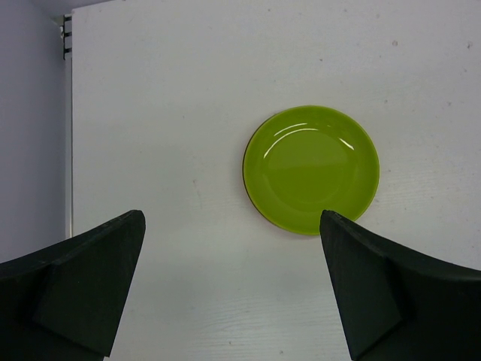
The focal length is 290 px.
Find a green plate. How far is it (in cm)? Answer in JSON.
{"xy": [311, 162], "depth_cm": 35.6}
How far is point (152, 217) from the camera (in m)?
0.385
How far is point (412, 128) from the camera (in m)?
0.359
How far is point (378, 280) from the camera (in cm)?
8.7
